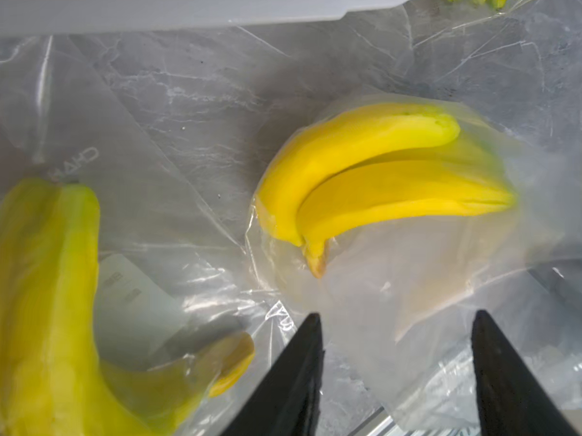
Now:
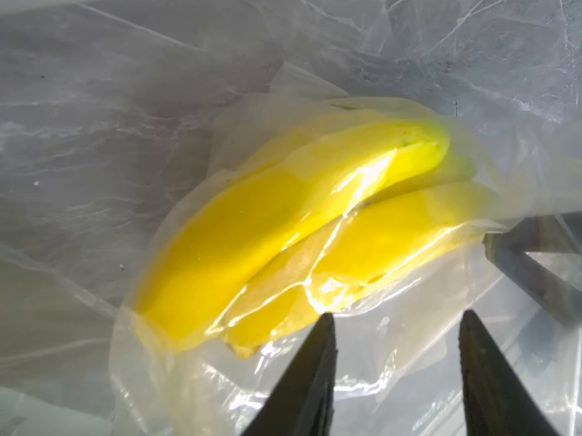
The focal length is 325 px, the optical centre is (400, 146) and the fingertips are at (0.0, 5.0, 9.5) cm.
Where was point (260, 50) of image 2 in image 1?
[327, 63]
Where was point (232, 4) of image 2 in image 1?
[315, 31]
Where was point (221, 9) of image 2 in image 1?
[307, 34]
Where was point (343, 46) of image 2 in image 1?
[381, 68]
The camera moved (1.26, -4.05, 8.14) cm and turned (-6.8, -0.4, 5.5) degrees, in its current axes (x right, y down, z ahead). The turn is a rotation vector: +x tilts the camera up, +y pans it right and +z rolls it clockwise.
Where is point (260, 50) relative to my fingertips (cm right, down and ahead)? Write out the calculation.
Same point in image 1: (327, 63)
Lens distortion: small
Corrected for the turn = (327, 63) rotated by (6.8, 0.4, -5.5) degrees = (317, 28)
Parallax in x = 317 - 260 = 57 px
Pixels from centre = 317 - 400 = -83 px
Depth = (focal length * move right - pixels from centre * move ahead) / parallax = (325 * 1.26 - (-83) * 8.14) / 57 = (409.5 - (-675.62)) / 57 = 1085.12 / 57 = 19.0 cm
Right of the camera: about -8.2 cm
Down from the camera: about -5.3 cm
From the fingertips = (right, down, depth) - fingertips = (-8.2, -5.3, 19.0) - (0.0, 5.0, 9.5) = (-8.2, -10.3, 9.5) cm
Between the fingers? no
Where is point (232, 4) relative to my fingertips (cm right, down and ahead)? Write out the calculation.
Same point in image 1: (315, 31)
Lens distortion: small
Corrected for the turn = (315, 31) rotated by (6.8, 0.4, -5.5) degrees = (300, -5)
Parallax in x = 300 - 232 = 68 px
Pixels from centre = 300 - 400 = -100 px
Depth = (focal length * move right - pixels from centre * move ahead) / parallax = (325 * 1.26 - (-100) * 8.14) / 68 = (409.5 - (-814)) / 68 = 1223.5 / 68 = 18.0 cm
Right of the camera: about -9.3 cm
Down from the camera: about -7.3 cm
From the fingertips = (right, down, depth) - fingertips = (-9.3, -7.3, 18.0) - (0.0, 5.0, 9.5) = (-9.3, -12.3, 8.5) cm
Between the fingers? no
